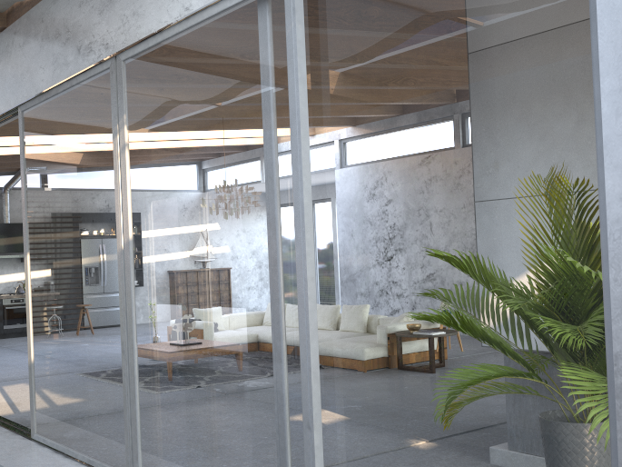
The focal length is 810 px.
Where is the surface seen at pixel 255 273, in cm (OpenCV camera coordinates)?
(-27, 20, 393)

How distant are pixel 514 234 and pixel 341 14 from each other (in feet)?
4.27

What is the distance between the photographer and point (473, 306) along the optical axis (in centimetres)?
301

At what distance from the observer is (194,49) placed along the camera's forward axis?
433 cm

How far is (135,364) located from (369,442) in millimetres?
2010

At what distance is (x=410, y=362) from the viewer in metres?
3.26

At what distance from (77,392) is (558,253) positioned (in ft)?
13.1

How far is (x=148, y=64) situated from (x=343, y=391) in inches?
92.2

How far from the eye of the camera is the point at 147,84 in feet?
15.6

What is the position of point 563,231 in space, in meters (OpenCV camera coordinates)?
(0.83, -0.01, 2.72)

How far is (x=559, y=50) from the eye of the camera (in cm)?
272

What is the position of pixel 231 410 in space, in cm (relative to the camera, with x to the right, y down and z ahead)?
(-41, 91, 413)

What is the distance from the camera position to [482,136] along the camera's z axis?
117 inches

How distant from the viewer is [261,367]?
3915 mm

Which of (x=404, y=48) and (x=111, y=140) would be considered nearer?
(x=404, y=48)

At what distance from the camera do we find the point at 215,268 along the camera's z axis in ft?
13.8

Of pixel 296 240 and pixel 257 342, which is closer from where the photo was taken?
pixel 296 240

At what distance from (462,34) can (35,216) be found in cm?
426

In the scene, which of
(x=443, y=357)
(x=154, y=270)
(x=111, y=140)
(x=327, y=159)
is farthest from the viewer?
(x=111, y=140)

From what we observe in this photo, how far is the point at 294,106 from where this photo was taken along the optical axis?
12.0 feet

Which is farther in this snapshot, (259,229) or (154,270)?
(154,270)

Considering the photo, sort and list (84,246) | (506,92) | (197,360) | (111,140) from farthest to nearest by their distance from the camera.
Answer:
(84,246), (111,140), (197,360), (506,92)

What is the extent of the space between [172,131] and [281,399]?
1681mm
